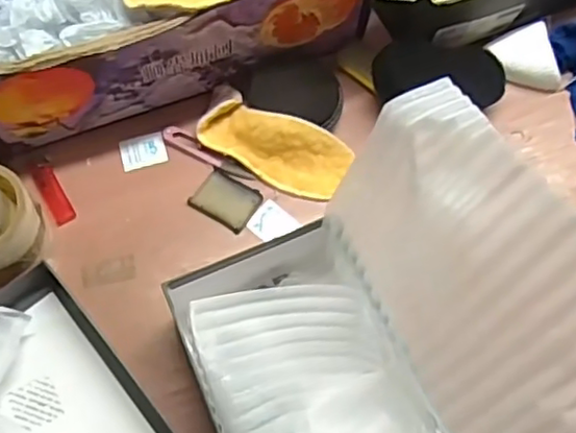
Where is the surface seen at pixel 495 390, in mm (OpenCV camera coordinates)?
(133, 112, 451)

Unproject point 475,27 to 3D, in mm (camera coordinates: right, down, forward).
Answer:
(189, -192, 699)

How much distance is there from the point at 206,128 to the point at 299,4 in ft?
0.492

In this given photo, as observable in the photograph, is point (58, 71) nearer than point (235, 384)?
No

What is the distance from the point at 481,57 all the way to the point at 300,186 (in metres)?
0.222

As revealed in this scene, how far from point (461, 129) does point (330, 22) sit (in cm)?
28.2

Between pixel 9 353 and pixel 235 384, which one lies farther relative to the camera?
pixel 9 353

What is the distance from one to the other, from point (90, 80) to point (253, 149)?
0.555 ft

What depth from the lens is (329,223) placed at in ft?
1.837

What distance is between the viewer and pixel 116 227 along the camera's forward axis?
2.126ft

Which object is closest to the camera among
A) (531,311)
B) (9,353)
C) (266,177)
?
(531,311)

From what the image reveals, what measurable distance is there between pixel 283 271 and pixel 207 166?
0.454ft

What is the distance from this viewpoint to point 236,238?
646mm

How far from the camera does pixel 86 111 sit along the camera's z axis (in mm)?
647

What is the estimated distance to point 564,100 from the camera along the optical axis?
0.711 metres

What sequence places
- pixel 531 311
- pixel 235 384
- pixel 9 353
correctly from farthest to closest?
pixel 9 353 → pixel 235 384 → pixel 531 311

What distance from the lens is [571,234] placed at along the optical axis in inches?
15.76

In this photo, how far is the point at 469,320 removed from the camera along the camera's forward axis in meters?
0.449

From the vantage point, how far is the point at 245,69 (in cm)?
68.0

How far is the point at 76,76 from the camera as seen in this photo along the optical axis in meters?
0.593

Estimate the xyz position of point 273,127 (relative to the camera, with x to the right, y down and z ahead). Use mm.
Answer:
(-15, -86, 658)

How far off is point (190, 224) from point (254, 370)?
6.97 inches
